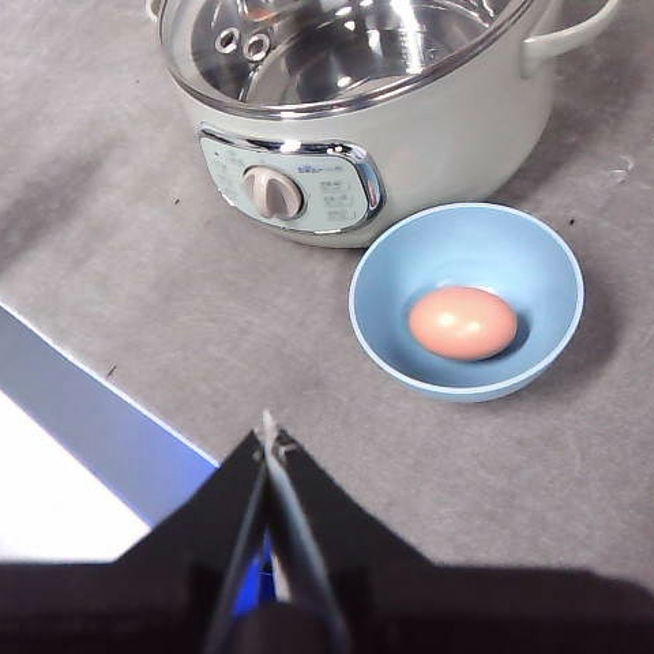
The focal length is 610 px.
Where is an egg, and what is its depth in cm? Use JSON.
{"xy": [462, 323], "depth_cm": 34.5}
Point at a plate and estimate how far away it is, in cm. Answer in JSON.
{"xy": [395, 273], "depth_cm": 38.1}
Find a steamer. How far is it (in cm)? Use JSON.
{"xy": [368, 115], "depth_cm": 31.5}
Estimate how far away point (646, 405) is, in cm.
33.0
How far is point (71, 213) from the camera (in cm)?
55.0
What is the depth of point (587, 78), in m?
0.448
